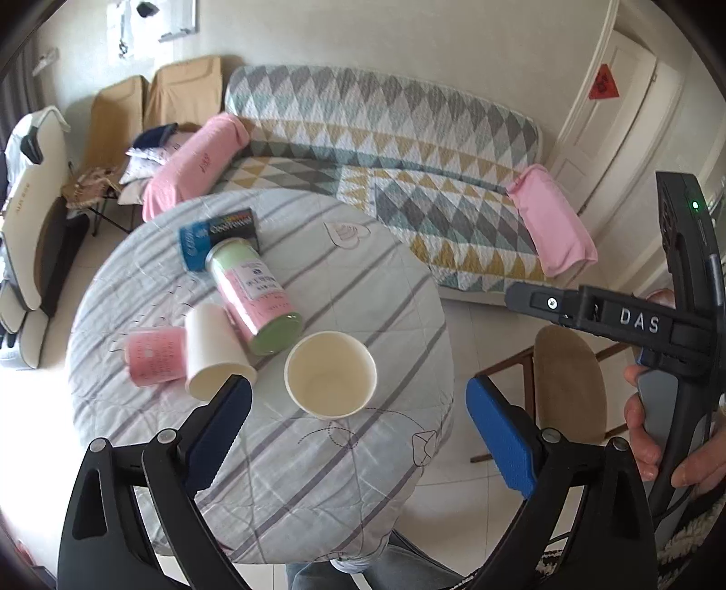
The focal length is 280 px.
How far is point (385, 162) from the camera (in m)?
1.209
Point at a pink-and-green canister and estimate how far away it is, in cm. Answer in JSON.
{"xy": [254, 295], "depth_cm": 27.3}
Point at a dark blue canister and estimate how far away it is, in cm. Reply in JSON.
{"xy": [218, 236], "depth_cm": 32.8}
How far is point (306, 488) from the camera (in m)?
0.228
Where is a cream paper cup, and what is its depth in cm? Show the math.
Pixel: (330, 375)
Edges: (287, 389), (374, 360)
Size in the image = √((374 - 287)² + (389 - 360)²) = 92 px
Actual size ≈ 7.5 cm
Distance from the camera = focal length · actual size / size in the image = 280 · 7.5 / 92 = 22.8 cm
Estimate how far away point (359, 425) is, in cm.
27.6
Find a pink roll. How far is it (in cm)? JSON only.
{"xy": [154, 356], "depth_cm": 22.9}
